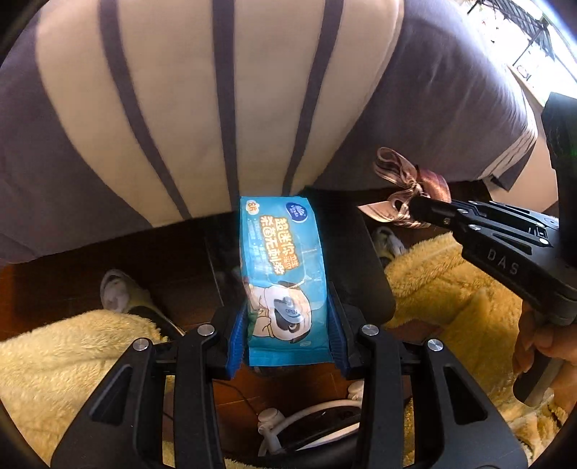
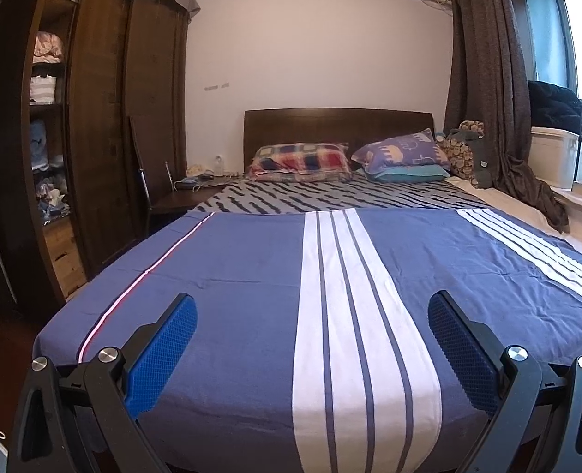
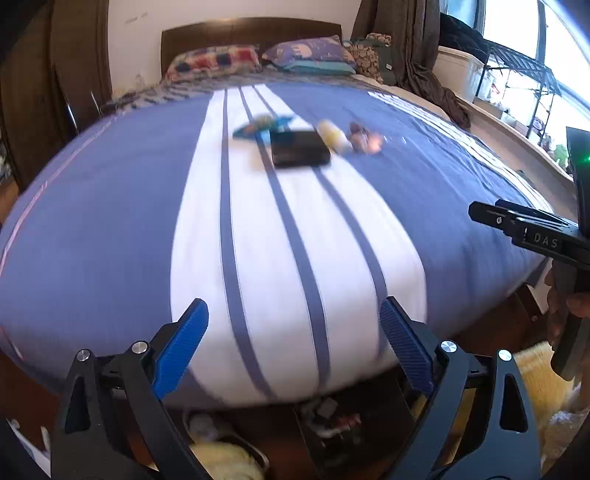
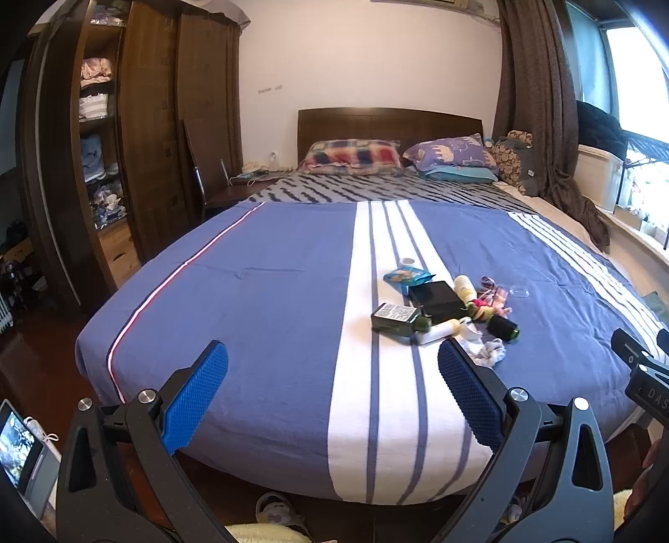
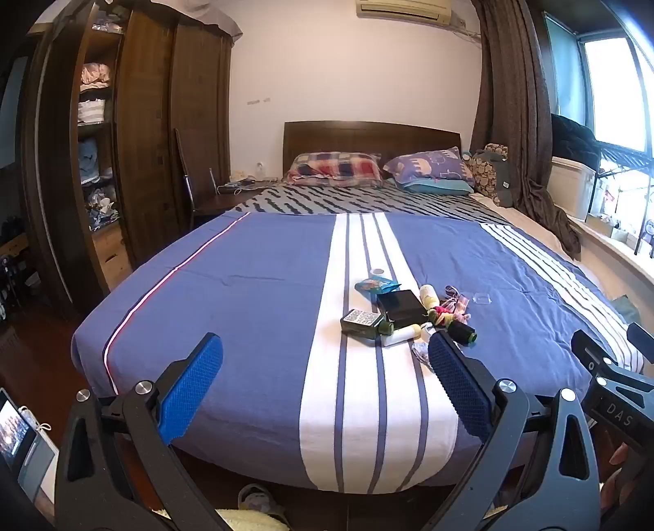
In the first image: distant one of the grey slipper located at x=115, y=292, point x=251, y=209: The grey slipper located at x=115, y=292
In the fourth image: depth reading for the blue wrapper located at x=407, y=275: 42.1 centimeters
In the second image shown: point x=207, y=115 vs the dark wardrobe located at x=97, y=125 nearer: The dark wardrobe located at x=97, y=125
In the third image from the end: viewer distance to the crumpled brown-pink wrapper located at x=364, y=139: 30.6 centimeters
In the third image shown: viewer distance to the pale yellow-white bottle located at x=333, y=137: 30.0 centimeters
